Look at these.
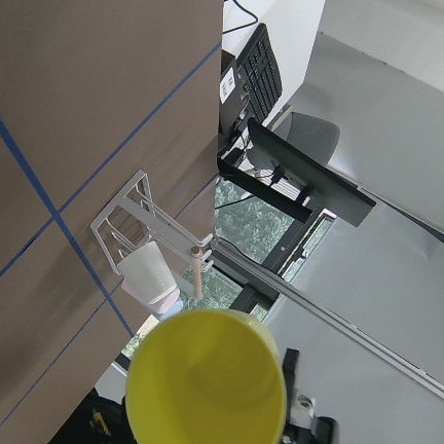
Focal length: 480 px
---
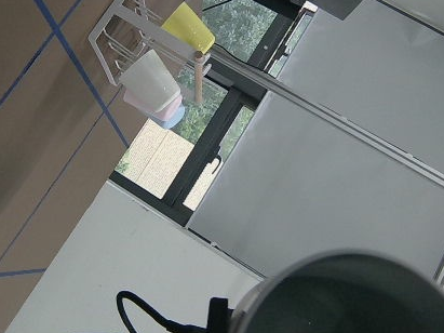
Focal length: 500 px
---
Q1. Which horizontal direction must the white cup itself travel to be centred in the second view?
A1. Right

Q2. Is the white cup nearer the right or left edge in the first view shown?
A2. Left

